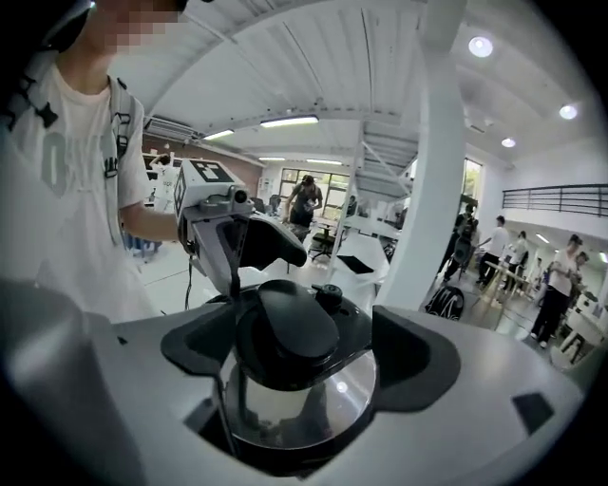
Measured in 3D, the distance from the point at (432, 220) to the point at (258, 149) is 5.81 meters.
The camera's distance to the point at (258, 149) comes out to 4.80 meters.
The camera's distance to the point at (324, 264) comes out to 2.70 meters.
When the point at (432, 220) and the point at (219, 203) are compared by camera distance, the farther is the point at (432, 220).
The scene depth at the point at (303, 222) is 2.54 meters.
